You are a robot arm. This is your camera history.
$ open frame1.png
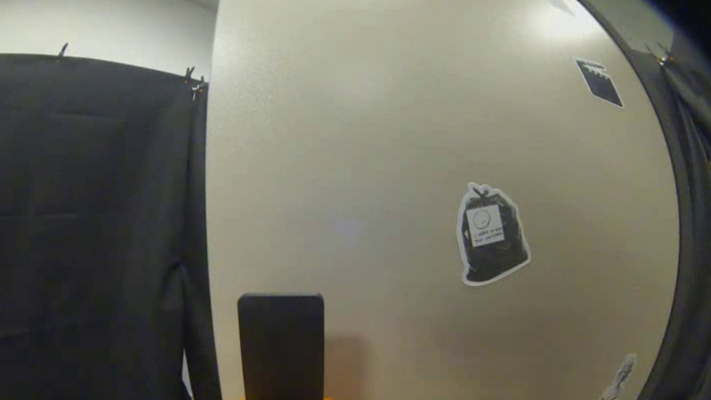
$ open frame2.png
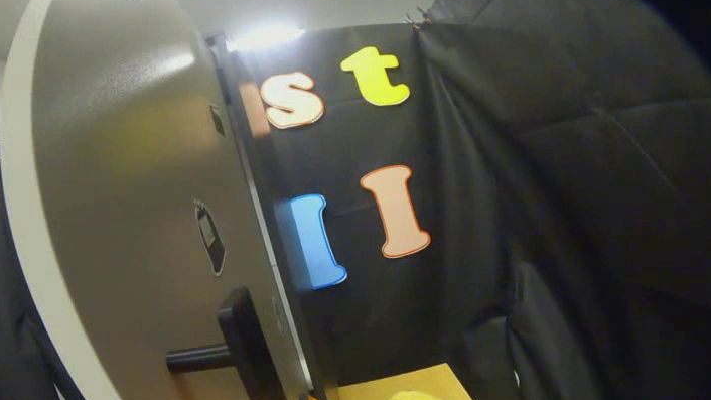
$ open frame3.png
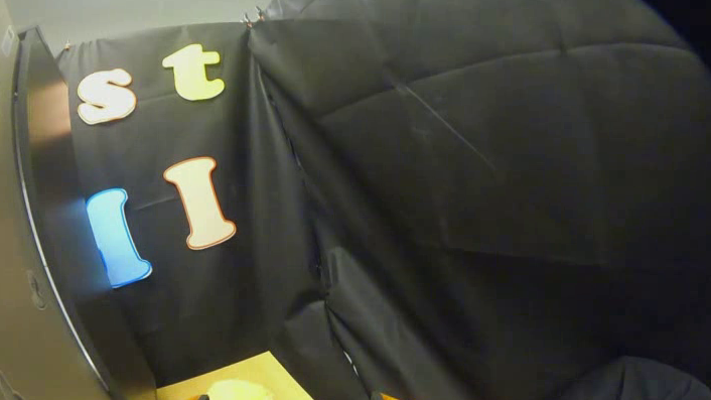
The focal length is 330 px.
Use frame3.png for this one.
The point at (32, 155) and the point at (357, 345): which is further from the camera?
point at (357, 345)
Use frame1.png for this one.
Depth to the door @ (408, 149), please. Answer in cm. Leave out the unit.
17.1
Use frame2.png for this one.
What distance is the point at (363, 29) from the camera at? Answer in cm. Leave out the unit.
109.7
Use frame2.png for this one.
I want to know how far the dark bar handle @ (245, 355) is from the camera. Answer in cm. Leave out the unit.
9.4
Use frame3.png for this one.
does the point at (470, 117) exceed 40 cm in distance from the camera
yes
